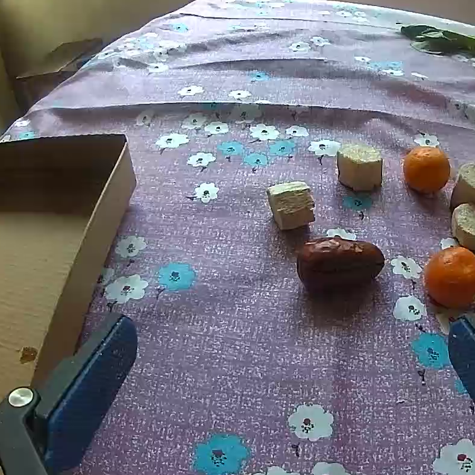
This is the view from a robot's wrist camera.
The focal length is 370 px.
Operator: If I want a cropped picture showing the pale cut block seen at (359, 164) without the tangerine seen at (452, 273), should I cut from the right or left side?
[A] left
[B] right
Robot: B
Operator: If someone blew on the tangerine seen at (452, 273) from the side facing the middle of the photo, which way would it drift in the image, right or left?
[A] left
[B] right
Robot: B
